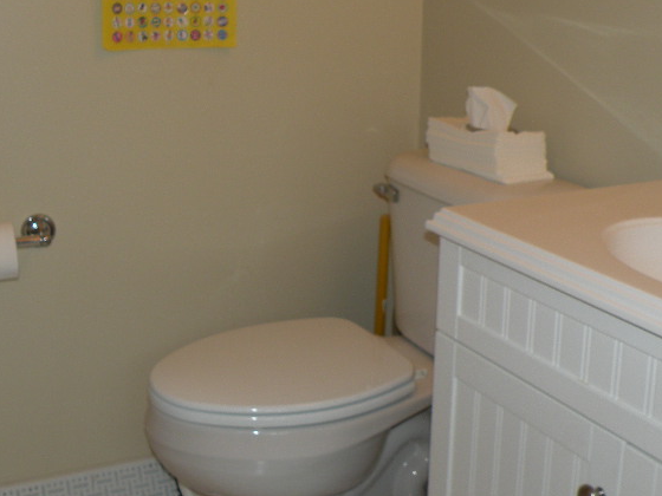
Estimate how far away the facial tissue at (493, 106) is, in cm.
182.0
